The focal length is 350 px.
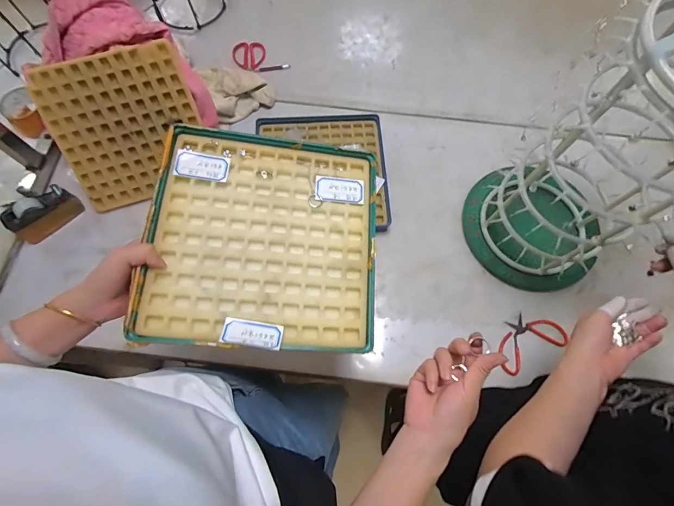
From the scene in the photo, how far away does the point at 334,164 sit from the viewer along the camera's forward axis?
490 mm

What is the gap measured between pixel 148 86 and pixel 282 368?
0.566 m

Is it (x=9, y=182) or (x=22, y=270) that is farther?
(x=9, y=182)

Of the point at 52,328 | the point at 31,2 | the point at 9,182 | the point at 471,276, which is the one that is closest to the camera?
the point at 52,328

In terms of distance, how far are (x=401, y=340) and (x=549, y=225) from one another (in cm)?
30.6

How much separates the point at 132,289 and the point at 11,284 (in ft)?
1.673

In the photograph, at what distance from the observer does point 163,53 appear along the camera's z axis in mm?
632

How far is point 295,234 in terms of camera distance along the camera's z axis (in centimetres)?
45.4

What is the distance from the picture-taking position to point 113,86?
64.1 centimetres

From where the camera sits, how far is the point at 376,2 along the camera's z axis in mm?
915

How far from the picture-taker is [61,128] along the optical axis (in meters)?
0.659

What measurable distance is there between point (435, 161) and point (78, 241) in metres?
0.761

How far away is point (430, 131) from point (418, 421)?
2.084ft

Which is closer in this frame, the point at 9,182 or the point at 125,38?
the point at 125,38

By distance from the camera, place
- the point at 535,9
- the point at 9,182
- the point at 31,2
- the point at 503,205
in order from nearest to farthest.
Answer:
the point at 503,205
the point at 9,182
the point at 535,9
the point at 31,2

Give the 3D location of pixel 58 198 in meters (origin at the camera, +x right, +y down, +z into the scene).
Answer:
(-0.539, -0.105, 0.686)

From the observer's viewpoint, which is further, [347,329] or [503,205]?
[503,205]

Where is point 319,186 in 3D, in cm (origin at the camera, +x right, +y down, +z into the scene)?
(-2.4, -8.9, 47.1)

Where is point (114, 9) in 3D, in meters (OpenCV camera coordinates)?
(-0.410, -0.448, 0.652)

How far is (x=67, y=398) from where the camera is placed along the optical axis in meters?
0.264

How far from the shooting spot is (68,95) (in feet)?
2.096

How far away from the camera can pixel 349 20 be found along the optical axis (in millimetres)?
892

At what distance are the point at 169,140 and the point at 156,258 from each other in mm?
157
